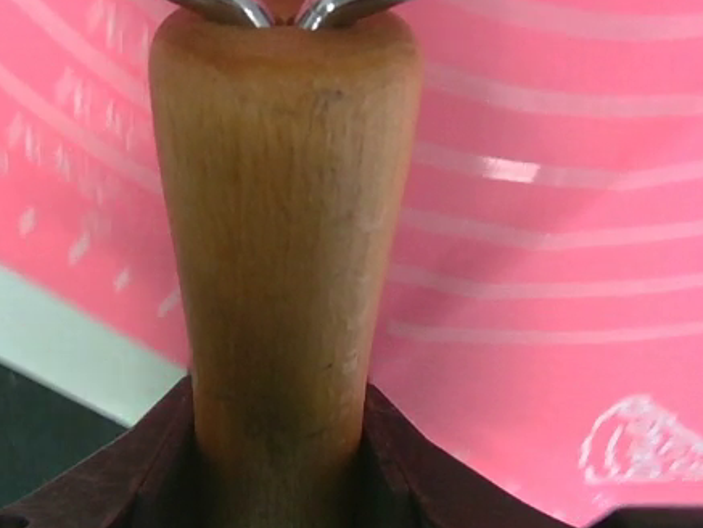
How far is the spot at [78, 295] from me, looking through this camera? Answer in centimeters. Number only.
12.7
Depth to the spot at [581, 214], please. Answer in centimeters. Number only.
12.2
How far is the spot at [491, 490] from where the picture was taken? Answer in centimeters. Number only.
8.7
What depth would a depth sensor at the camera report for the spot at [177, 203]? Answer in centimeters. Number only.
8.5
